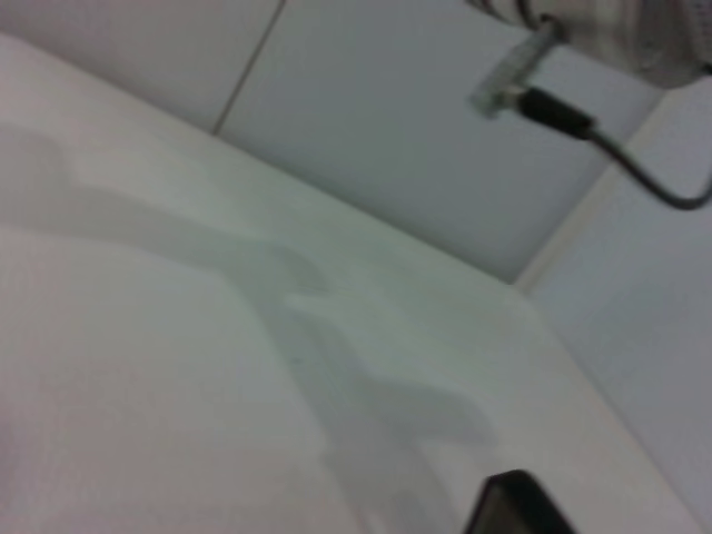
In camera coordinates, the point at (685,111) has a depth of 0.620 meters.
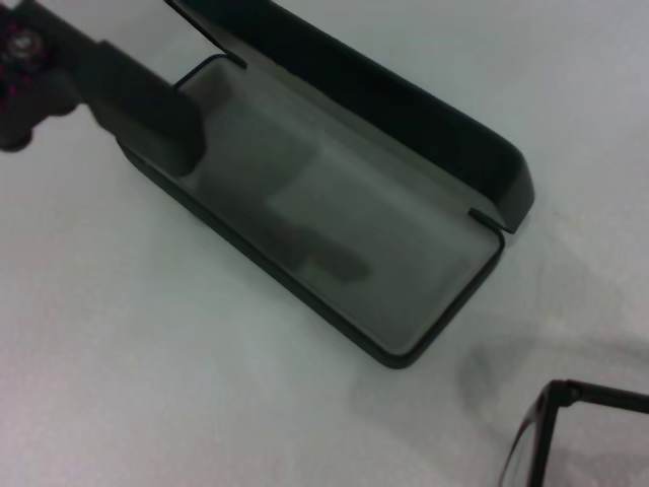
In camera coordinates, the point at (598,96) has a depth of 0.277 meters.
